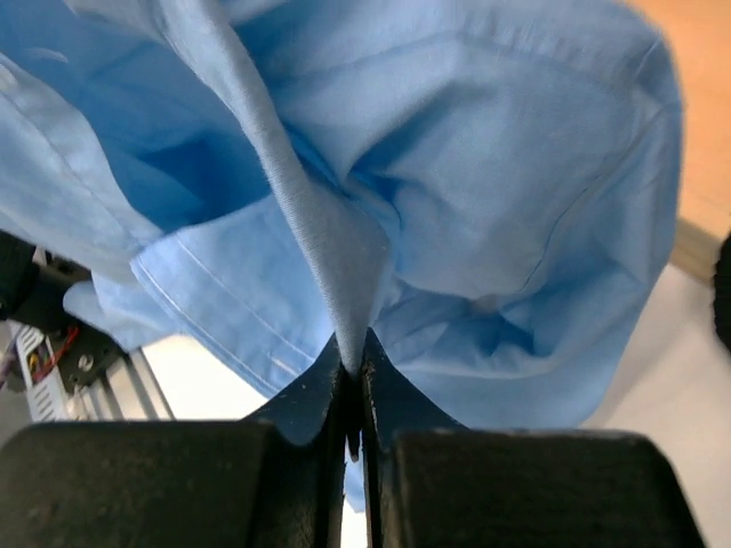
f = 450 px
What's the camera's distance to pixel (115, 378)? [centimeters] 42.5 cm from the camera.
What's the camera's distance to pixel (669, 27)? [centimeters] 35.2 cm from the camera.
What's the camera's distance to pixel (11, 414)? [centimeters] 45.5 cm from the camera.
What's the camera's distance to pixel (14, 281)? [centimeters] 39.6 cm from the camera.
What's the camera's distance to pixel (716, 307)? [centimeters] 23.3 cm from the camera.
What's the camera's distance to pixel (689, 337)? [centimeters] 25.9 cm from the camera.
